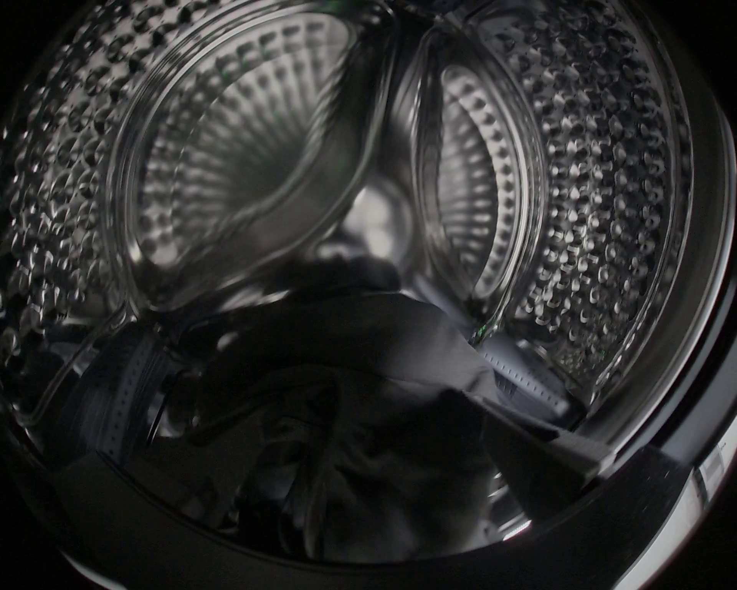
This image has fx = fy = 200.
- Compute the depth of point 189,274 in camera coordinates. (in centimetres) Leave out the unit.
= 13.9
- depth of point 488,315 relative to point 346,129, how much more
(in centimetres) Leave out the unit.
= 15.6
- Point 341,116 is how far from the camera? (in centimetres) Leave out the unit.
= 11.3
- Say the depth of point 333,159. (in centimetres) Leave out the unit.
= 12.3
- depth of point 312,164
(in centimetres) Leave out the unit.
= 12.3
